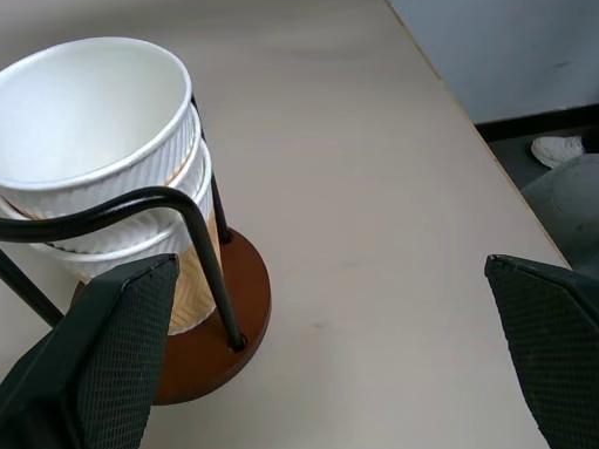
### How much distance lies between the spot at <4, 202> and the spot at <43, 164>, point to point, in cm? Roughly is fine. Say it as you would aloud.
Three centimetres

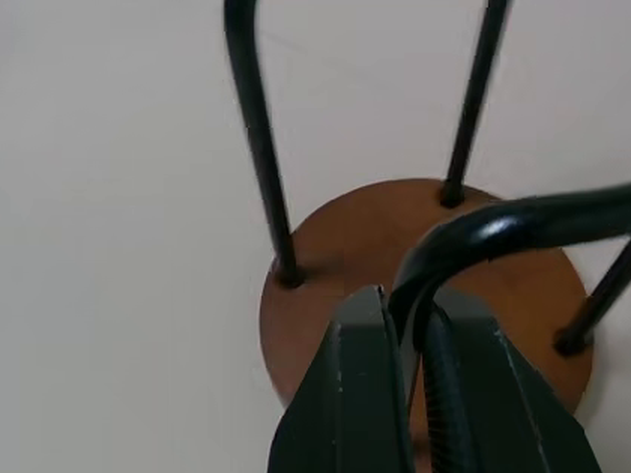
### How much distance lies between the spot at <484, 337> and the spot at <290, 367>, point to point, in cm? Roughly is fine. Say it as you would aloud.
Ten centimetres

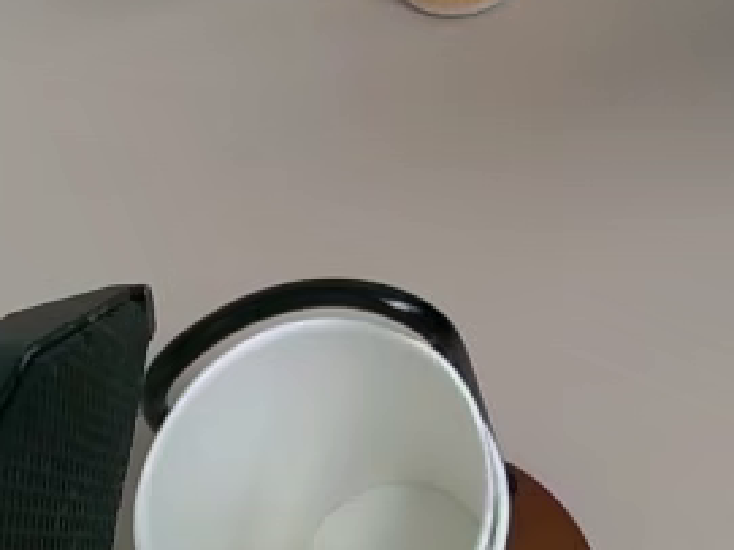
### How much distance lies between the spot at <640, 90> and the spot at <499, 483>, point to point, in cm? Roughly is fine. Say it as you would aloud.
Nineteen centimetres

